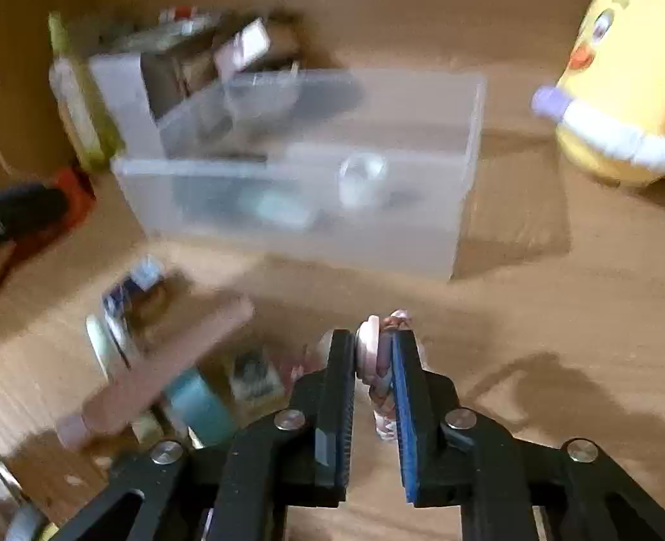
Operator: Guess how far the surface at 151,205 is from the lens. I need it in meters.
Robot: around 0.285 meters
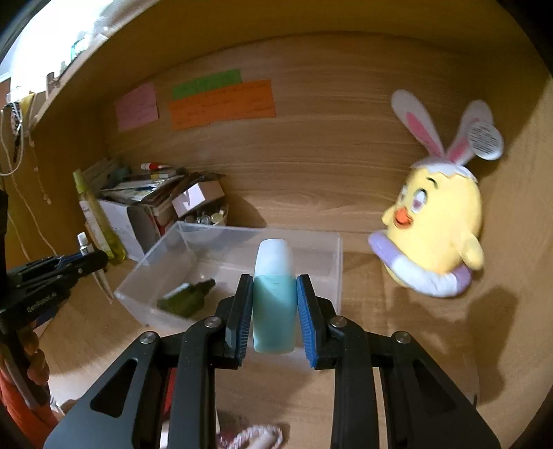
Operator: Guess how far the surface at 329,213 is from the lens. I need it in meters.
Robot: around 0.376 meters
